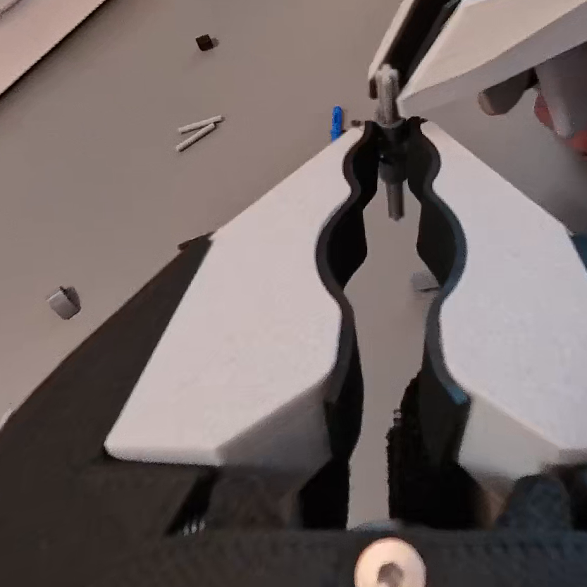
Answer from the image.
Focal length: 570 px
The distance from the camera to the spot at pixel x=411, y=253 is 11 inches.
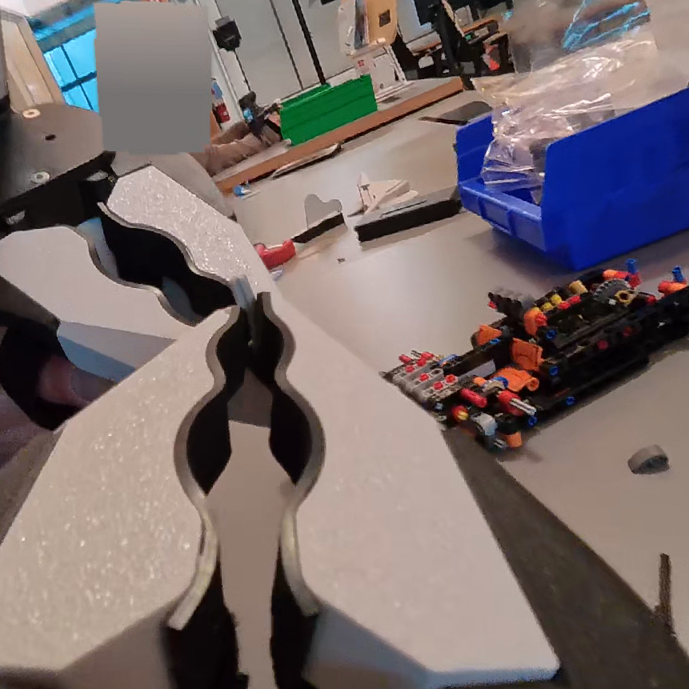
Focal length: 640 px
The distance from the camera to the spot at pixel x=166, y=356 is 4 inches.
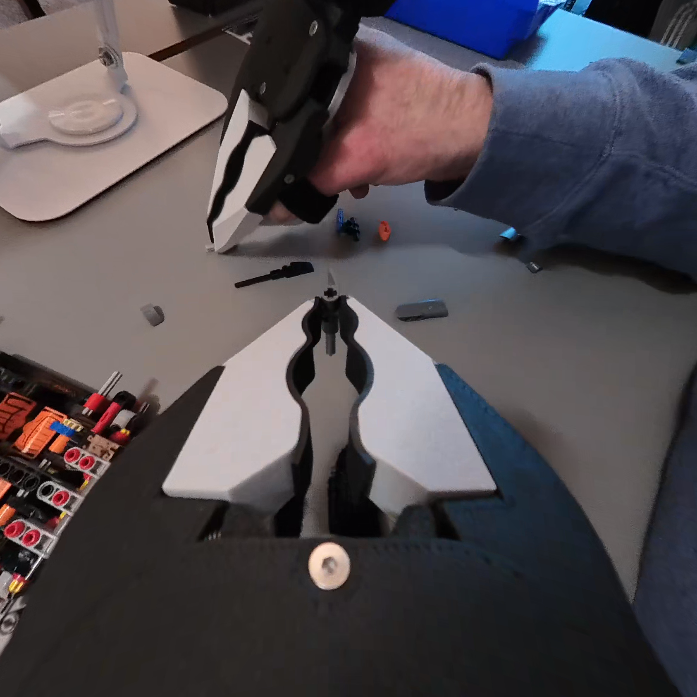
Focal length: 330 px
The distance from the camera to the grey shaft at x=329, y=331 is 6 inches.
